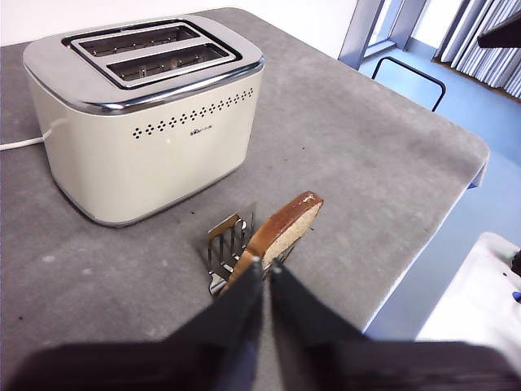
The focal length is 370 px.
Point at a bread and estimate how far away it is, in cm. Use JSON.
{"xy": [285, 229], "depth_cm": 32.9}
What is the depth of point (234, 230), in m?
0.48
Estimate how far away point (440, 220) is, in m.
0.59
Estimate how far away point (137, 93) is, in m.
0.34
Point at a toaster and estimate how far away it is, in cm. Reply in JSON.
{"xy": [147, 138], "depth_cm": 37.3}
